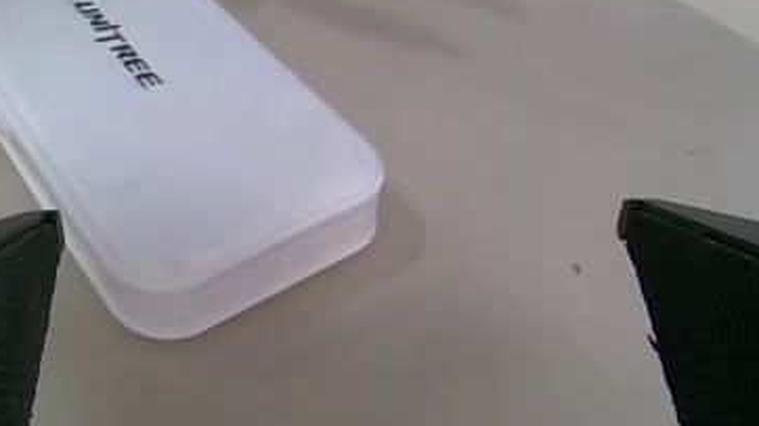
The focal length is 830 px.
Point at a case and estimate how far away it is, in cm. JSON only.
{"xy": [147, 114], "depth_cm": 25.4}
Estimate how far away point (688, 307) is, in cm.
8.7
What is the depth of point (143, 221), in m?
0.224
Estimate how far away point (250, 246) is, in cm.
22.1
